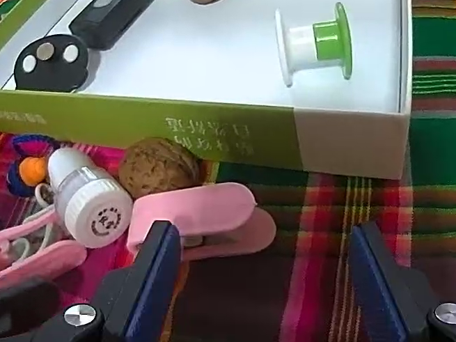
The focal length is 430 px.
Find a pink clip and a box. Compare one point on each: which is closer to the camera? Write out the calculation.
Pink clip: pixel (218, 221), depth ≈ 12.9 cm
Box: pixel (195, 76), depth ≈ 21.2 cm
Compare the depths: 12.9 < 21.2
Answer: pink clip
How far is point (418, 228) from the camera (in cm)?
13.7
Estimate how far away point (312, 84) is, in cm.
19.3
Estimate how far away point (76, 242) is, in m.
0.143
